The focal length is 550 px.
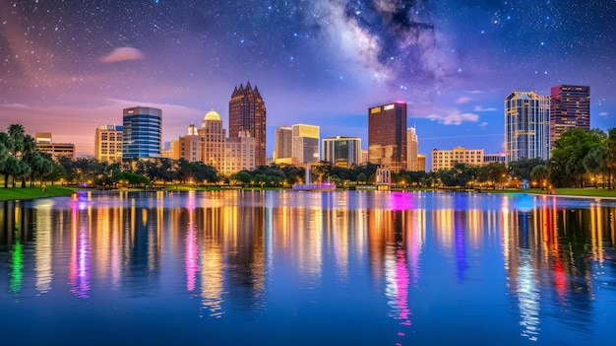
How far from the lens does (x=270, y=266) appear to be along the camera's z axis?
21.8 metres

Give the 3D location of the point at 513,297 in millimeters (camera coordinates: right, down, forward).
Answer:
(6218, 3757, 16547)

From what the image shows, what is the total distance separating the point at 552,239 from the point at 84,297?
2614 centimetres

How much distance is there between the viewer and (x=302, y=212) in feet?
190

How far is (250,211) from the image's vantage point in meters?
59.1

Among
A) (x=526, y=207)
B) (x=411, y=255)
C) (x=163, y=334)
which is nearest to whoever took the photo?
(x=163, y=334)

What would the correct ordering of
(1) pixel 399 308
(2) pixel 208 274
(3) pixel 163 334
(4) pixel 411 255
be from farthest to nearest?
(4) pixel 411 255
(2) pixel 208 274
(1) pixel 399 308
(3) pixel 163 334

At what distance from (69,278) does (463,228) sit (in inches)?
1112

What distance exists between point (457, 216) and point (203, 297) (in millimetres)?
39547

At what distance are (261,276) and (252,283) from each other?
1.28 metres

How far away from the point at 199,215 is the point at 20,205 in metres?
31.2

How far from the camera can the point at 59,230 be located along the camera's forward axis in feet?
118

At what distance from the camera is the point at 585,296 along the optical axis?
1655 centimetres

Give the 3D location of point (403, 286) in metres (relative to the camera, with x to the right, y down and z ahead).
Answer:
(3.17, 3.74, 18.05)

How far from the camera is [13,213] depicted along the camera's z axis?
2112 inches

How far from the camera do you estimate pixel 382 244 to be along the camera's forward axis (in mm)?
28844

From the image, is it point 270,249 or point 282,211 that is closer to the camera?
point 270,249

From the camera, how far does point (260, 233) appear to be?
35.0 meters

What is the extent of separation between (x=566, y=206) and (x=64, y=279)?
6670 centimetres

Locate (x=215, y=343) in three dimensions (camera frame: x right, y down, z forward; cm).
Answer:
(-205, 375, 1204)

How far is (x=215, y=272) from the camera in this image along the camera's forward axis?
66.2 feet

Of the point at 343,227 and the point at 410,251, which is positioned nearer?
the point at 410,251
